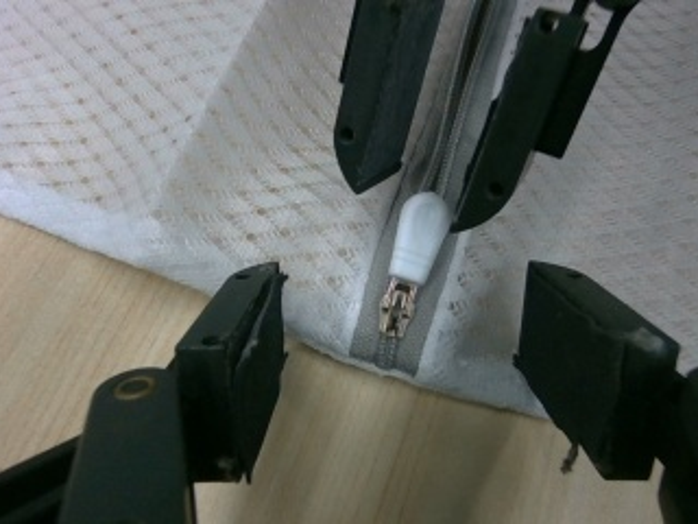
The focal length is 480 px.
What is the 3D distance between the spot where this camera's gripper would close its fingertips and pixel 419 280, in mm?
9

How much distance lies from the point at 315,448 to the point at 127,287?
0.196ft

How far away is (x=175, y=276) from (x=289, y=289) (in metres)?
0.027

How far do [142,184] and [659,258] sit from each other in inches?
5.26

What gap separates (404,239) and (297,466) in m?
0.054

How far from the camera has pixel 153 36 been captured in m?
0.142

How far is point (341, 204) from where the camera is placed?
122mm

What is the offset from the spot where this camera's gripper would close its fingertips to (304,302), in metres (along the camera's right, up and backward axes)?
(-0.024, -0.002, 0.000)

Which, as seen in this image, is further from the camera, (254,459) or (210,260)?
(210,260)

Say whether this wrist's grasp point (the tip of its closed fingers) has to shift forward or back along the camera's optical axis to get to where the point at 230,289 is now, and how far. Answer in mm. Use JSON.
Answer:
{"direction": "back", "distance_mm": 33}

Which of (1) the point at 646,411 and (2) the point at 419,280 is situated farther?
(2) the point at 419,280

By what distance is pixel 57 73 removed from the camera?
0.452ft

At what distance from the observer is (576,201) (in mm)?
123

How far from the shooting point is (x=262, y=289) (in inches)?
3.20

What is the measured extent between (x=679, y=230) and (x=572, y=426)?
7.6 centimetres

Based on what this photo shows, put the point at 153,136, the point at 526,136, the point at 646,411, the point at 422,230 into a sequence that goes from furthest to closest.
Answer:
the point at 153,136, the point at 422,230, the point at 526,136, the point at 646,411

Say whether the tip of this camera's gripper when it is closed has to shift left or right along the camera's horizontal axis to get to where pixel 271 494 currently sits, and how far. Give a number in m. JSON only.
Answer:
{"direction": "left", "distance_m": 0.030}

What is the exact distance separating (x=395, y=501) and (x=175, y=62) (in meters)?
0.129

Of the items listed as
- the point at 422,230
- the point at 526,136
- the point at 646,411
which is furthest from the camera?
the point at 422,230

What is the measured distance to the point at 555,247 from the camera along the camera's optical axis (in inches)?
4.64

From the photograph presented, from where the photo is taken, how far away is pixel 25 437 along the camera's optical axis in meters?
0.105

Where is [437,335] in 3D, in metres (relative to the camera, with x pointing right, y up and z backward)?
(0.021, -0.017, -0.110)

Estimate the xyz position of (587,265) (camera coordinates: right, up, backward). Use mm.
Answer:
(60, -1, -116)

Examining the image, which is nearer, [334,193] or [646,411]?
[646,411]

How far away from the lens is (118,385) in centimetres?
6.2

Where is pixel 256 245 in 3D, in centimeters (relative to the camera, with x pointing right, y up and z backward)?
(-2.3, 0.4, -11.8)

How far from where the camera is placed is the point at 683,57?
140mm
